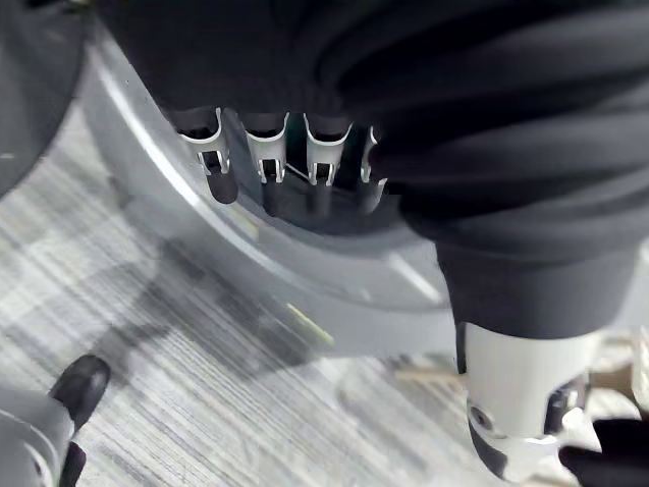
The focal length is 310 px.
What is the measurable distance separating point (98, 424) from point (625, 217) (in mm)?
671

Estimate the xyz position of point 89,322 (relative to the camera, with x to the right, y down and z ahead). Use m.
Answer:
(-0.397, 0.134, 0.525)

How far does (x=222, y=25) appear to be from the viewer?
0.178ft

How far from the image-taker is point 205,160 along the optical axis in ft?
0.49

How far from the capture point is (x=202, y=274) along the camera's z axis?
599 millimetres

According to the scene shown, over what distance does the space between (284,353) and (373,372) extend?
0.20 m

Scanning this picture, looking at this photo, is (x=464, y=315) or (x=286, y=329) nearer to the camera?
(x=464, y=315)

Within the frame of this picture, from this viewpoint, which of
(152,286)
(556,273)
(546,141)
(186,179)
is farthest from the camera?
(152,286)

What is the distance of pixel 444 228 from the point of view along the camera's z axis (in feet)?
0.24

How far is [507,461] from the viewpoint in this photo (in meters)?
0.16

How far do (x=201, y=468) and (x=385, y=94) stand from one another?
2.115 feet

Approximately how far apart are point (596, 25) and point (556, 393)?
133mm

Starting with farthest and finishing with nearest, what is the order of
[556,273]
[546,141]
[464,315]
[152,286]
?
[152,286], [464,315], [556,273], [546,141]

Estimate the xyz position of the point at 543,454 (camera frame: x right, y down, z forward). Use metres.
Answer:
(0.110, 0.106, 0.147)

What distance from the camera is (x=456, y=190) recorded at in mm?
66

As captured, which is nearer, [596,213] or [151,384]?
[596,213]

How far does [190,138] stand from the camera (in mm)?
132

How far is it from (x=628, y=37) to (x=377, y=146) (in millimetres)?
41

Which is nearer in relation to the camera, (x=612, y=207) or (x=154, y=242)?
(x=612, y=207)

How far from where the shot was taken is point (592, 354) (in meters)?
0.11

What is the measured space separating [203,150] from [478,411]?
180 millimetres

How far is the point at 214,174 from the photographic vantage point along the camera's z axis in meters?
0.16

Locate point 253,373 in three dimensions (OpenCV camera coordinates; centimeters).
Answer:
(-13.5, 24.6, 57.5)
